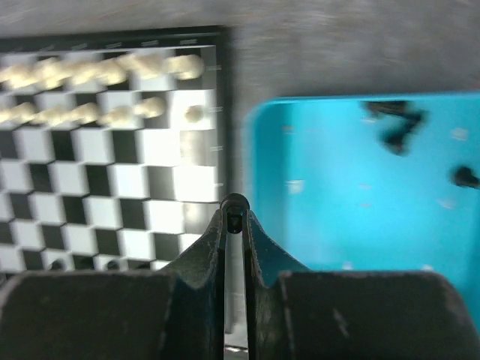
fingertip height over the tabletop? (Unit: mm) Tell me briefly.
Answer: To bring its tips level with the tabletop, the hand must descend 115 millimetres.
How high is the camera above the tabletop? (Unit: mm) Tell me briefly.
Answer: The lens's height over the tabletop is 251 millimetres.
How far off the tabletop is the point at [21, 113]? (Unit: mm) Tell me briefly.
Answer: The point at [21, 113] is 19 millimetres above the tabletop.
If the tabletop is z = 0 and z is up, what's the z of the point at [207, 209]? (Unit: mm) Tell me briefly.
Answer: Relative to the tabletop, the height of the point at [207, 209] is 16 millimetres.
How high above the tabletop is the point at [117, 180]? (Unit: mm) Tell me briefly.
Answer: The point at [117, 180] is 16 millimetres above the tabletop.
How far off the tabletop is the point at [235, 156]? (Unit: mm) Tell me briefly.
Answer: The point at [235, 156] is 0 millimetres above the tabletop.
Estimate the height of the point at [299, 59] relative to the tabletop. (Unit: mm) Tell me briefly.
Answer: Measured up from the tabletop, the point at [299, 59] is at 0 millimetres.
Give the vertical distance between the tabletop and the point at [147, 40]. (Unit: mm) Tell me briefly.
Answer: Measured up from the tabletop, the point at [147, 40] is at 16 millimetres.
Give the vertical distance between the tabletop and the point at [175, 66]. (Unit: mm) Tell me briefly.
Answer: The point at [175, 66] is 21 millimetres above the tabletop.
